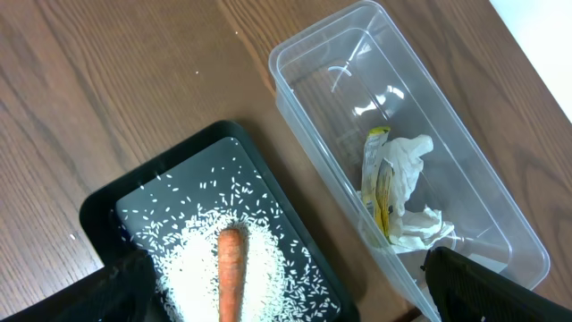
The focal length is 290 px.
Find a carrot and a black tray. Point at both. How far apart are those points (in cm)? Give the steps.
Carrot: at (231, 249), depth ≈ 31.1 cm
Black tray: at (102, 220), depth ≈ 31.4 cm
Difference across the image ≈ 14.4 cm
Depth difference = 31.4 - 31.1 = 0.3 cm
Distance = √(difference across the image² + depth difference²) = √(14.4² + 0.3²) = 14.4 cm
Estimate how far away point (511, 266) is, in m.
0.301
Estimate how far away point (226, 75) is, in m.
0.361
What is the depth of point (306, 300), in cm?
33.6
